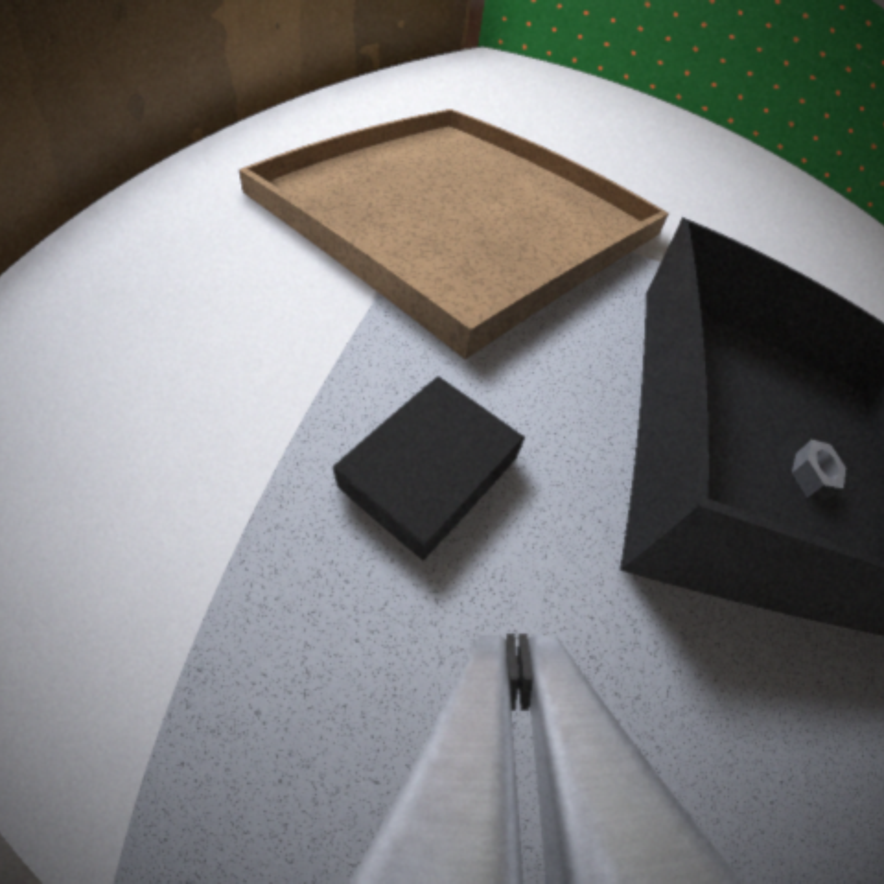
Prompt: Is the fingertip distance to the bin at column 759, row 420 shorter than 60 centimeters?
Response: Yes

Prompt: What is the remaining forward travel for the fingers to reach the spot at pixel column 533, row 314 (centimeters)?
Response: 21.4 centimeters

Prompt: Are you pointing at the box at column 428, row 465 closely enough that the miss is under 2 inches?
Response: Yes

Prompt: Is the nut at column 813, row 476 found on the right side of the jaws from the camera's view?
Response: Yes

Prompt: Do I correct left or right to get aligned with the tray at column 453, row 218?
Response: Left

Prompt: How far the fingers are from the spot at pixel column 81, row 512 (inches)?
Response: 8.8 inches

